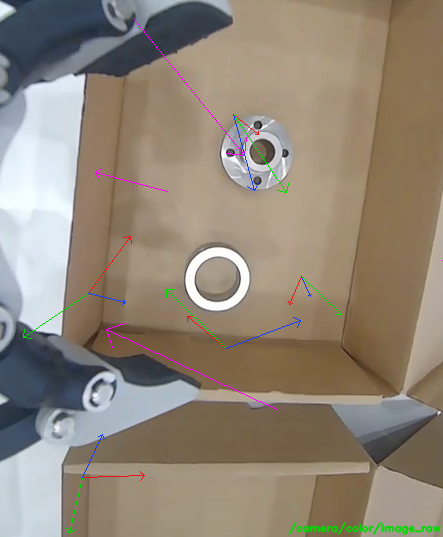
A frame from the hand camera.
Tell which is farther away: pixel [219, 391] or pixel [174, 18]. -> Pixel [219, 391]
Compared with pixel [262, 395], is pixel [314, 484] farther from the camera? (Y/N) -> Y
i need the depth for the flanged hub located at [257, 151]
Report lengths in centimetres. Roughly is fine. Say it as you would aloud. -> Twenty-five centimetres
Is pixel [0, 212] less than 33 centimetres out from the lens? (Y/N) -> Y
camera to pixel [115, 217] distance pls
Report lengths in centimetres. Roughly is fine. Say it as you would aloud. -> Twenty-six centimetres
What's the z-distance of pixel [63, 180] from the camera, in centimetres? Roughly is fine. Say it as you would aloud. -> Twenty-five centimetres
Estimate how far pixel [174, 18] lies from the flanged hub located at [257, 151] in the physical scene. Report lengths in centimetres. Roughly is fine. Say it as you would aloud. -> Eighteen centimetres
